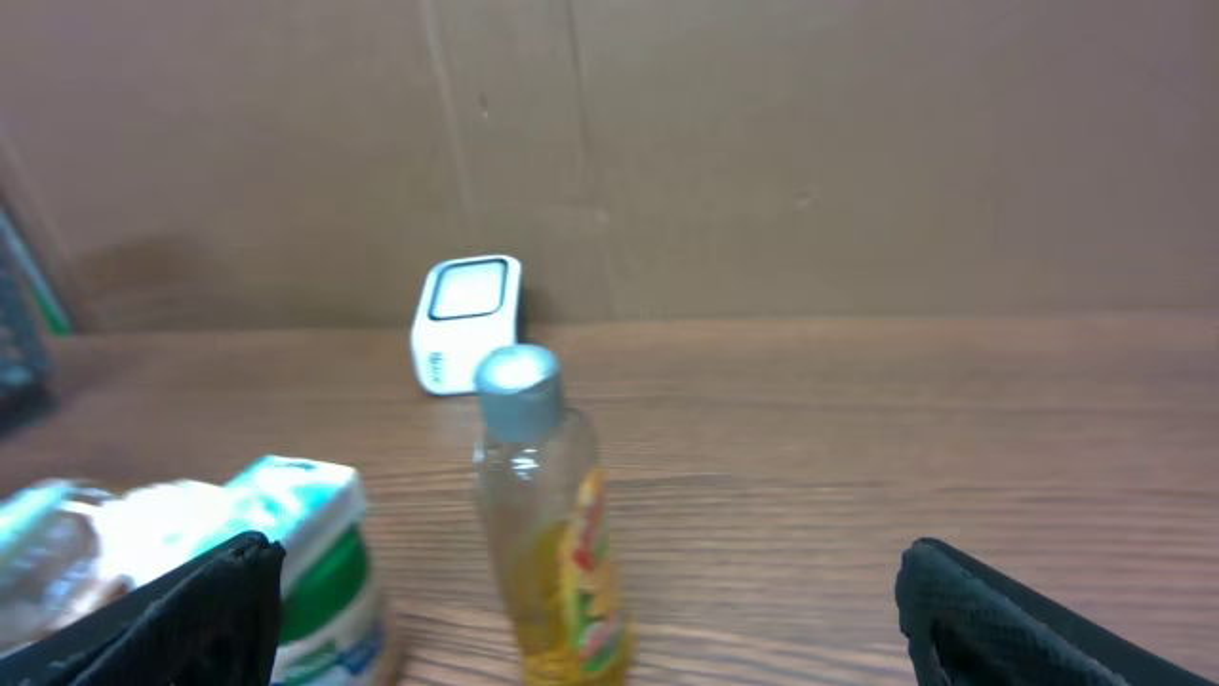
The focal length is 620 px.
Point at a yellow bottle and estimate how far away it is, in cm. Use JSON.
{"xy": [543, 524], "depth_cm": 22.3}
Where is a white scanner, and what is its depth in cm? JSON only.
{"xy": [467, 319], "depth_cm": 53.5}
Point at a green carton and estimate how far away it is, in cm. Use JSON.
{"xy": [313, 561], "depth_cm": 24.9}
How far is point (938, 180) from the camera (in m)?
0.53
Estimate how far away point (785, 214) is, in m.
0.57
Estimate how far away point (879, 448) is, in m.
0.40
